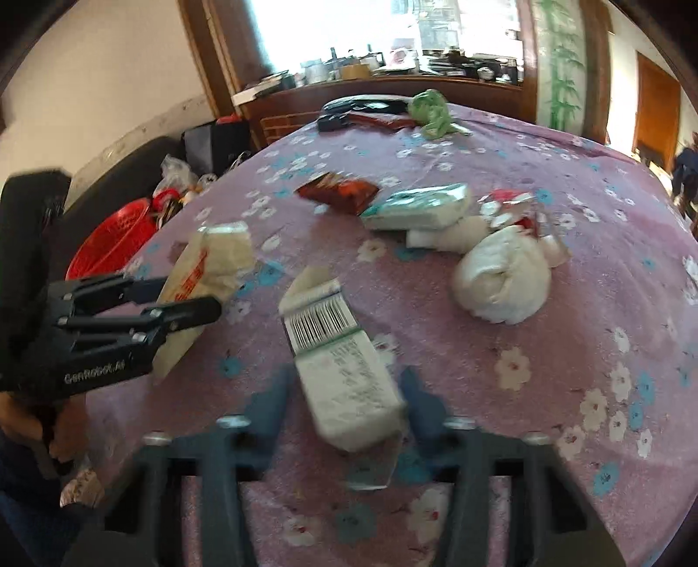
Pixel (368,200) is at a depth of 22.9 centimetres.
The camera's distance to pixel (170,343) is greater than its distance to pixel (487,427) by 3.3 centimetres.
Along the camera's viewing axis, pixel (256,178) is 35.5 centimetres out.
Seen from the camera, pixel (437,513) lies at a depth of 8.8 centimetres.
